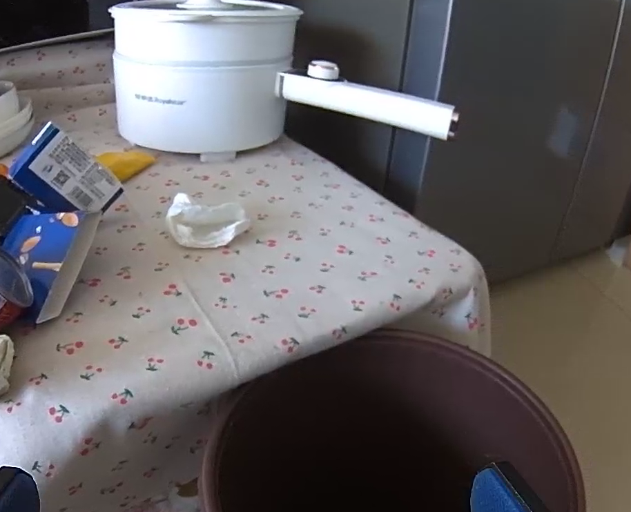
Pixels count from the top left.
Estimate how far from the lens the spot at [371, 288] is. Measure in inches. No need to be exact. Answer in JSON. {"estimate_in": 15}
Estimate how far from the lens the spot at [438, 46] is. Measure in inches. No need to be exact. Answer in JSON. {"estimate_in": 22}
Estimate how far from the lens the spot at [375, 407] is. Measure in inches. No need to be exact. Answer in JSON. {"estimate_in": 16}
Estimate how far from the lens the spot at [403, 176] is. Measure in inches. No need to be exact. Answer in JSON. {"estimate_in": 27}
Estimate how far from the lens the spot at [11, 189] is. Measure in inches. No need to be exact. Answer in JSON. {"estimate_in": 14}
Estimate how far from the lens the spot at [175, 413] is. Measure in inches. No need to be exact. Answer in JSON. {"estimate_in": 11}
